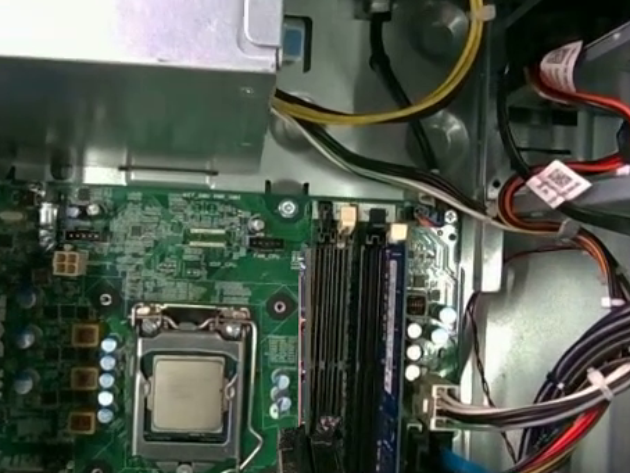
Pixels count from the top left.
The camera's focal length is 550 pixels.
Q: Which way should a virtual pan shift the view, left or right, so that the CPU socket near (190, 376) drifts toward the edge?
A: right
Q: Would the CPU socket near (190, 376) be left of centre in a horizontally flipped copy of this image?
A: no
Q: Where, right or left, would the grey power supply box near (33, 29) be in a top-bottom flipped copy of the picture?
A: left
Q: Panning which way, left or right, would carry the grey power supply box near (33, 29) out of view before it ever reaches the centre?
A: right
